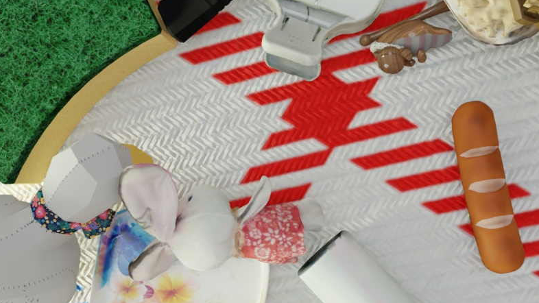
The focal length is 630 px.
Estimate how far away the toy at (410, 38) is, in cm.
59.7
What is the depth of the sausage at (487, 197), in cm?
59.3
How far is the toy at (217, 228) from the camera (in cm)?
59.4
